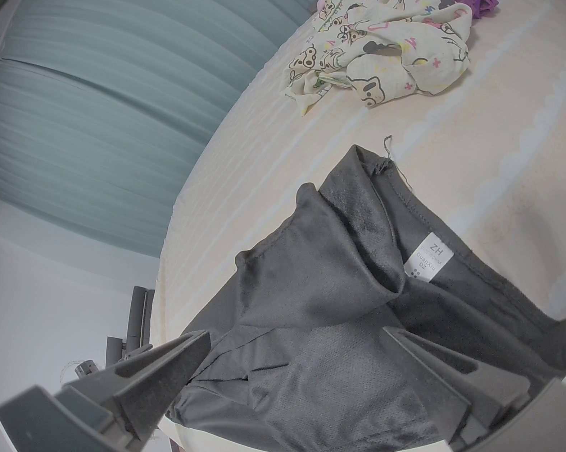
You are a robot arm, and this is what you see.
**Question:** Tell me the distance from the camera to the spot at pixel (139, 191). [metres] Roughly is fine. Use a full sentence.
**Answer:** The picture puts the spot at pixel (139, 191) at a depth of 1.53 meters.

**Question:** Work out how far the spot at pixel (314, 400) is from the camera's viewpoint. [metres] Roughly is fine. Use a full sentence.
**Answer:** The camera's distance to the spot at pixel (314, 400) comes out to 0.10 meters.

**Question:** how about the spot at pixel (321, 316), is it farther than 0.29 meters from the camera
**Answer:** no

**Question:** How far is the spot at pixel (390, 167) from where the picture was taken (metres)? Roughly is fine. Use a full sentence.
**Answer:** The spot at pixel (390, 167) is at a depth of 0.14 meters.

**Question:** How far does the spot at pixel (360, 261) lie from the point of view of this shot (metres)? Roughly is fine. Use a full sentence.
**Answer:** Relative to the camera, the spot at pixel (360, 261) sits at a depth of 0.10 meters.

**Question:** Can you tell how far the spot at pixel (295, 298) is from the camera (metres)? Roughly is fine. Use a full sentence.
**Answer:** Looking through the camera, the spot at pixel (295, 298) is about 0.15 meters away.

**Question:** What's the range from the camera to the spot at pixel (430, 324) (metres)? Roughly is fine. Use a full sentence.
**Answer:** From the viewpoint of this photo, the spot at pixel (430, 324) is 0.08 meters away.

